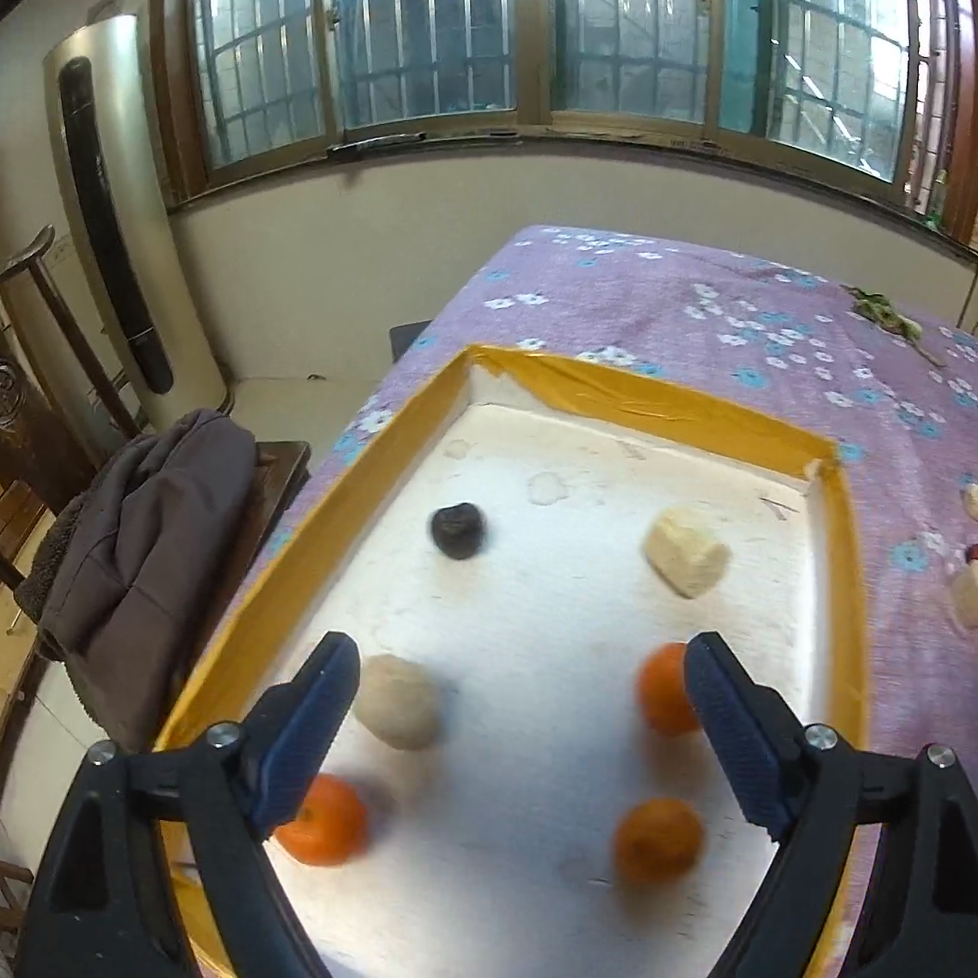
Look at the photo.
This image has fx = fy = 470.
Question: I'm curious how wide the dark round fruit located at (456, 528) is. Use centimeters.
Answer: 2.4 centimeters

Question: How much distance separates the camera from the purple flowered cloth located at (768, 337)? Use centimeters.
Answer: 38.6 centimeters

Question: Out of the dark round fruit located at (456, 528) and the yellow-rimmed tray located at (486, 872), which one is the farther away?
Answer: The dark round fruit

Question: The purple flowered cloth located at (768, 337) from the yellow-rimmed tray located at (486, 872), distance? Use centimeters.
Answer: 46.1 centimeters

